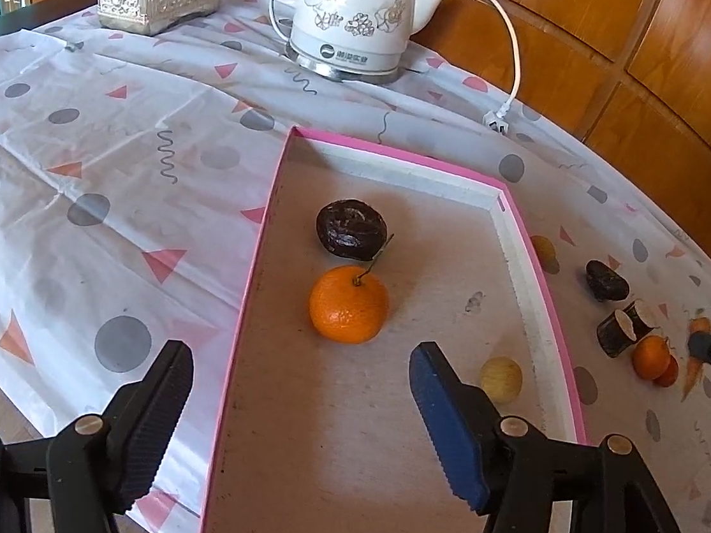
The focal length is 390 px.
If a sensor reports each object's distance from the lens in meters, which reading would be lower, the white electric kettle or the dark round fruit at x=351, y=227? The dark round fruit.
Which way should I push the small yellow fruit at x=499, y=375 to get it farther from the white electric kettle: left or right, from the camera's view? Right.
Rotate this picture by 180°. Which side is the small yellow fruit at x=499, y=375 on relative to the white electric kettle, left or right? Left.
If the camera's near clipping plane were pushed steadily outward, which of the white electric kettle or the small yellow fruit at x=499, y=375 would get clipped first? The small yellow fruit.
